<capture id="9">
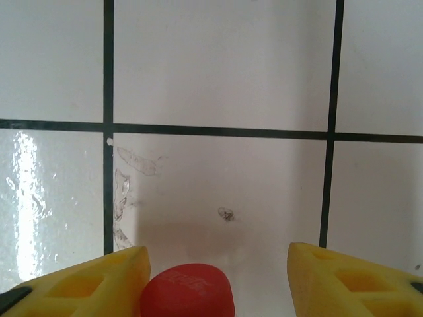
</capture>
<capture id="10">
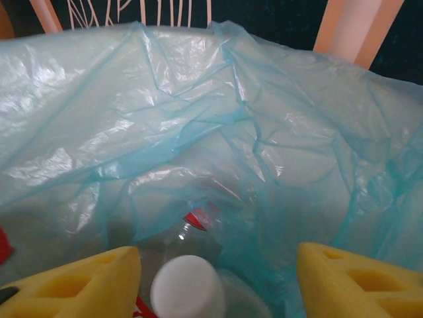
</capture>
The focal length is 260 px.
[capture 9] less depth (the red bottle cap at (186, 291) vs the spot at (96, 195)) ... The red bottle cap at (186, 291)
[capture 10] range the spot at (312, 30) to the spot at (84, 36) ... 0.158 m
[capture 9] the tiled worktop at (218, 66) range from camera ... 0.112 m
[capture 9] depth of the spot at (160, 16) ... 0.106 m
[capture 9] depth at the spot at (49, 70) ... 0.102 m
